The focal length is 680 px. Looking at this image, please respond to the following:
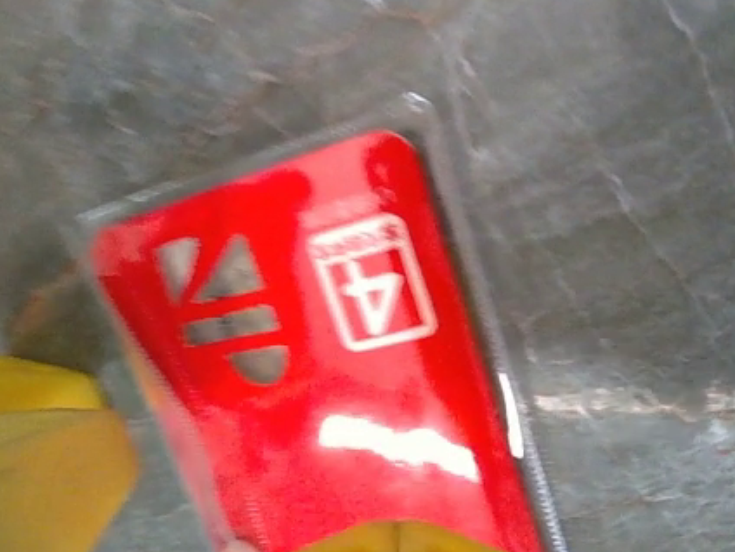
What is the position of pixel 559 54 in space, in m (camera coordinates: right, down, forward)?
(0.029, -0.033, 0.101)

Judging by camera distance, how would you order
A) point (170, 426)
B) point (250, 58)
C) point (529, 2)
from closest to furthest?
point (529, 2)
point (250, 58)
point (170, 426)

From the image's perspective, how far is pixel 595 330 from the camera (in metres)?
0.111

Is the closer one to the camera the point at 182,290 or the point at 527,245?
the point at 527,245

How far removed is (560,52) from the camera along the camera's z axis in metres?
0.101

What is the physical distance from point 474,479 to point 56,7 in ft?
0.405

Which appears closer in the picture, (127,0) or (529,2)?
(529,2)

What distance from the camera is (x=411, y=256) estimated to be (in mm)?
118

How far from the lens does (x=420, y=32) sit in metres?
0.109

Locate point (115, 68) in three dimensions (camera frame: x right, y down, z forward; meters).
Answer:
(-0.050, -0.041, 0.137)

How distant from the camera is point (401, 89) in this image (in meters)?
0.113

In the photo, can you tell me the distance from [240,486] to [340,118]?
0.082 metres

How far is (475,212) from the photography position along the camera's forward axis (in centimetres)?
11.3

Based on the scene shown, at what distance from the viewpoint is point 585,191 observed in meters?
0.105

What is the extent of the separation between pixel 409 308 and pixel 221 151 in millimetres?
48

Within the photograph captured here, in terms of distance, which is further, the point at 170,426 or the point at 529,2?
the point at 170,426

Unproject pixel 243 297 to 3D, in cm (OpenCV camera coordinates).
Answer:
(-2.4, 0.4, 13.3)

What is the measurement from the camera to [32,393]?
0.160 meters

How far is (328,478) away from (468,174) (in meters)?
0.068

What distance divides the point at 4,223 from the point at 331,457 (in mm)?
97

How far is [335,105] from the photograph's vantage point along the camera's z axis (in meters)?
0.119

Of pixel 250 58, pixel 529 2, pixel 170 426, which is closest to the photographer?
pixel 529 2

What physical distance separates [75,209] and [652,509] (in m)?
0.133
